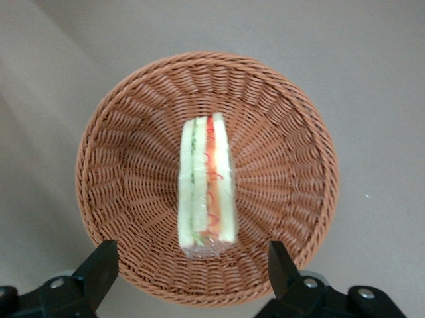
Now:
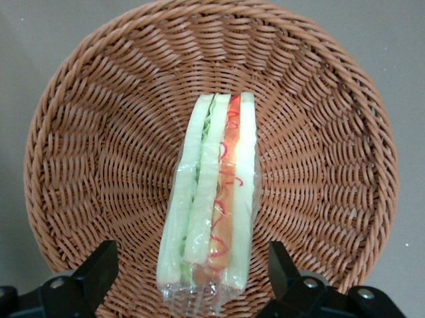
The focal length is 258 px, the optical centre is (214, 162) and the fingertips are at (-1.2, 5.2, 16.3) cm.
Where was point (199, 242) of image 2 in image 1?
[200, 219]
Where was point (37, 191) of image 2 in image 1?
[89, 212]
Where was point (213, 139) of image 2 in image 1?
[199, 152]
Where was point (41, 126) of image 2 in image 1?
[82, 167]
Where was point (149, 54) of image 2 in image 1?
[144, 101]
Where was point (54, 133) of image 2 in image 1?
[91, 170]
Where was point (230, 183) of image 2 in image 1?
[214, 179]
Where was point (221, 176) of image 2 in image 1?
[208, 176]
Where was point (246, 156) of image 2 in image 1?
[222, 159]
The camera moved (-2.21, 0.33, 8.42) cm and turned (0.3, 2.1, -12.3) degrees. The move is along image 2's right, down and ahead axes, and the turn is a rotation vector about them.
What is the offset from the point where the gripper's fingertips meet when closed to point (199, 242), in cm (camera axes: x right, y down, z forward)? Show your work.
In image 1: (200, 219)
Lens distortion: small
Corrected for the turn = (200, 219) rotated by (-0.3, -2.1, 12.3) degrees = (179, 215)
Disparity in y = 215 − 242 = -27 px
Pixels from centre = 215 − 162 = 53 px
Depth = (focal length × move down − pixels from centre × move ahead) ÷ disparity = (258 × 0.33 − 53 × 8.42) ÷ (-27) = (85.14 − 446.26) ÷ (-27) = -361.12 ÷ (-27) = 13.4 cm
Right of the camera = (x − centre x) × depth ÷ focal length = (199 − 214) × 13.4 ÷ 258 = -0.8 cm
Down from the camera = (y − centre y) × depth ÷ focal length = (242 − 162) × 13.4 ÷ 258 = 4.2 cm
From the fingertips = (right, down, depth) − fingertips = (-0.8, 4.2, 13.4) − (-1.2, 5.2, 16.3) = (0.4, -1.0, -2.9) cm
Is that point where the fingertips would close? maybe
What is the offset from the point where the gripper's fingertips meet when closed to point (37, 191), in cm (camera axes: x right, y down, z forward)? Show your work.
In image 1: (89, 212)
Lens distortion: small
Corrected for the turn = (89, 212) rotated by (-0.3, -2.1, 12.3) degrees = (69, 185)
Disparity in x = 69 − 37 = 32 px
Pixels from centre = 69 − 214 = -145 px
Depth = (focal length × move right − pixels from centre × move ahead) ÷ disparity = (258 × (-2.21) − (-145) × 8.42) ÷ 32 = (-570.18 − (-1220.9)) ÷ 32 = 650.72 ÷ 32 = 20.3 cm
Right of the camera = (x − centre x) × depth ÷ focal length = (37 − 214) × 20.3 ÷ 258 = -13.9 cm
Down from the camera = (y − centre y) × depth ÷ focal length = (191 − 162) × 20.3 ÷ 258 = 2.3 cm
From the fingertips = (right, down, depth) − fingertips = (-13.9, 2.3, 20.3) − (-1.2, 5.2, 16.3) = (-12.7, -2.9, 4.0) cm
Is that point where the fingertips would close? no
